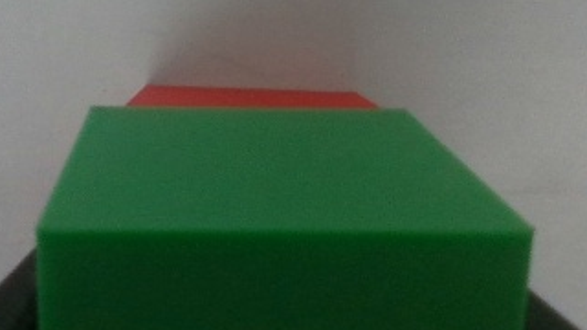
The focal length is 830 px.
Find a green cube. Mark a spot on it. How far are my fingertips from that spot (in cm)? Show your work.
Where the fingertips would meet: at (257, 310), depth: about 11.9 cm
Green cube: at (281, 255), depth: about 9.8 cm
Forward = object depth - fingertip depth = 9.8 - 11.9 = -2.1 cm
Right of the fingertips: about 0.2 cm
Down from the fingertips: about -1.2 cm
Distance = sqrt(forward^2 + right^2 + down^2) = sqrt((-2.1)^2 + 0.2^2 + (-1.2)^2) = 2.4 cm
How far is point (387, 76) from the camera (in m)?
0.19
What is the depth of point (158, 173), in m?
0.12
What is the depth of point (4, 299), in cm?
9.8
